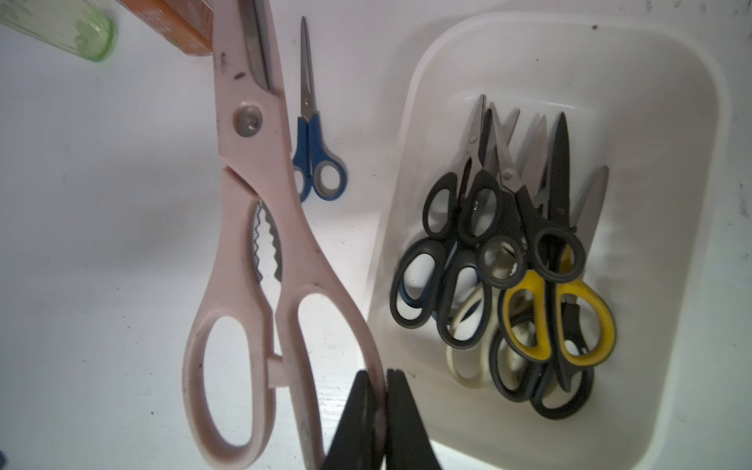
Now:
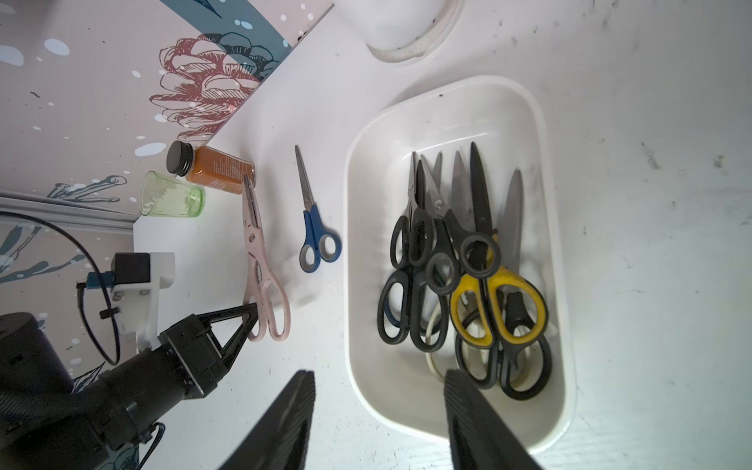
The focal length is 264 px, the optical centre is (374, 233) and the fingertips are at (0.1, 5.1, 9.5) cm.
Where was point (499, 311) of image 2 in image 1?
[560, 323]
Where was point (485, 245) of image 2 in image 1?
[558, 243]
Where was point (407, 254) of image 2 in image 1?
[455, 223]
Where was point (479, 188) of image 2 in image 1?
[562, 173]
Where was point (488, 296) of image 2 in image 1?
[554, 304]
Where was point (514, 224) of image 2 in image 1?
[589, 227]
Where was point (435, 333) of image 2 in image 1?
[466, 327]
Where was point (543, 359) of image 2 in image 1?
[582, 380]
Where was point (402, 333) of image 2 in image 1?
[424, 317]
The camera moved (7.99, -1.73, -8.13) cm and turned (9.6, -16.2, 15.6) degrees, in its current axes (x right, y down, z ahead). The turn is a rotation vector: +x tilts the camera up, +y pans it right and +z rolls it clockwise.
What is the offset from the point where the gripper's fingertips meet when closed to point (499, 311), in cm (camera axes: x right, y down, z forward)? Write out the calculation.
Same point in image 1: (560, 323)
Lens distortion: small
Without the rotation = (560, 323) rotated by (-9.6, 16.2, -15.6) degrees = (762, 326)
Shift in x = 762 - 499 = 263 px
Pixels from centre = 762 - 374 = 388 px
Depth = (focal length * move right - pixels from centre * move ahead) / shift = (264 * 7.99 - 388 * (-8.13)) / 263 = (2109.36 - (-3154.44)) / 263 = 5263.8 / 263 = 20.0 cm
Right of the camera ~ 9.4 cm
Down from the camera ~ 5.5 cm
From the fingertips = (right, down, depth) - fingertips = (9.4, 5.5, 20.0) - (0.1, 5.1, 9.5) = (9.3, 0.4, 10.5) cm
If I closed now, would that point be between the fingertips? no
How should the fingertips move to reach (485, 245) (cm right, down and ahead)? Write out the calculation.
Same point in image 1: (558, 243)
Lens distortion: small
Without the rotation = (558, 243) rotated by (-9.6, 16.2, -15.6) degrees = (702, 219)
Shift in x = 702 - 485 = 217 px
Pixels from centre = 702 - 374 = 328 px
Depth = (focal length * move right - pixels from centre * move ahead) / shift = (264 * 7.99 - 328 * (-8.13)) / 217 = (2109.36 - (-2666.64)) / 217 = 4776 / 217 = 22.0 cm
Right of the camera = (x - centre x) * depth / focal length = (485 - 374) * 22.0 / 264 = 9.2 cm
Down from the camera = (y - centre y) * depth / focal length = (245 - 233) * 22.0 / 264 = 1.0 cm
From the fingertips = (right, down, depth) - fingertips = (9.2, 1.0, 22.0) - (0.1, 5.1, 9.5) = (9.1, -4.1, 12.5) cm
If I closed now, would that point be between the fingertips? no
